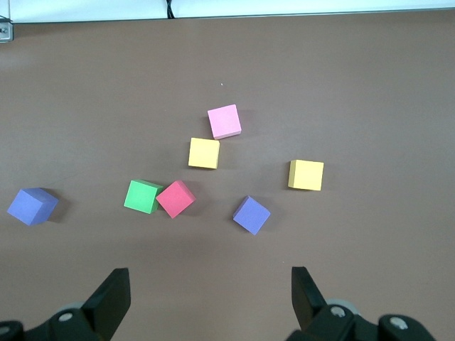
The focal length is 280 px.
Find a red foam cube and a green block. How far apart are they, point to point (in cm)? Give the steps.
Red foam cube: pixel (175, 198), depth ≈ 60.5 cm
Green block: pixel (143, 192), depth ≈ 59.9 cm
Difference in the image plane ≈ 7.2 cm
Depth difference = 60.5 - 59.9 = 0.6 cm
Total distance = √(difference in the image plane² + depth difference²) = √(7.2² + 0.6²) = 7.2 cm
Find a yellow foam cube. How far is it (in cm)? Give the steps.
Position in the image: (306, 173)
Opposite edges: (304, 189), (307, 161)
Apparent size = √((307 - 304)² + (189 - 161)²) = 28 px
Actual size ≈ 6.2 cm
Distance = focal length · actual size / apparent size = 280 · 6.2 / 28 = 62.0 cm
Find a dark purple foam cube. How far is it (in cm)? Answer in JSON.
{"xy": [32, 206], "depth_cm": 60.6}
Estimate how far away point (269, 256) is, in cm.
66.1
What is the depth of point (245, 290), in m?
0.662
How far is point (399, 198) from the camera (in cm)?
65.3
